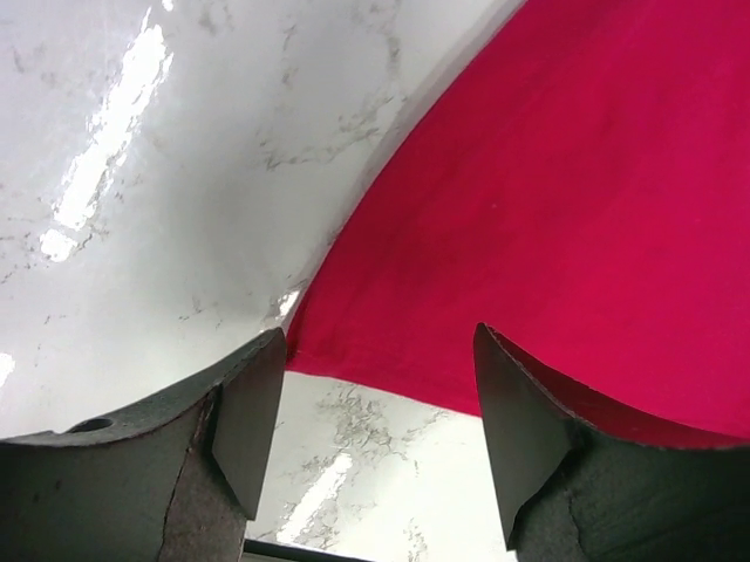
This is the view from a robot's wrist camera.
**Going 2 centimetres along the direction the fingers point: short of the red cloth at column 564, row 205 still?**
yep

**State the lateral offset of the red cloth with respect to the gripper tips. [centimeters]**
right 7.0 centimetres

